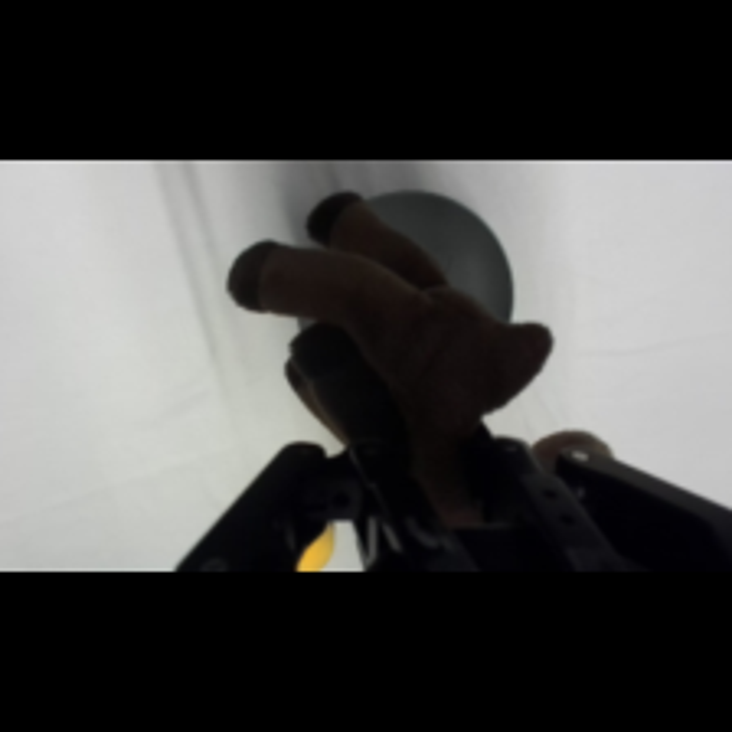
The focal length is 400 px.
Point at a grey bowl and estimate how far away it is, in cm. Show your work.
Position in the image: (465, 253)
Edge pixels: (402, 192), (512, 295)
Span in pixels = √((512 - 402)² + (295 - 192)²) = 151 px
Real span ≈ 12.0 cm
Depth = focal length × real span / span in pixels = 400 × 12.0 / 151 = 31.8 cm
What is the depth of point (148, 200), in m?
0.340
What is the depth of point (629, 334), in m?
0.402
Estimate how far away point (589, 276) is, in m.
0.384
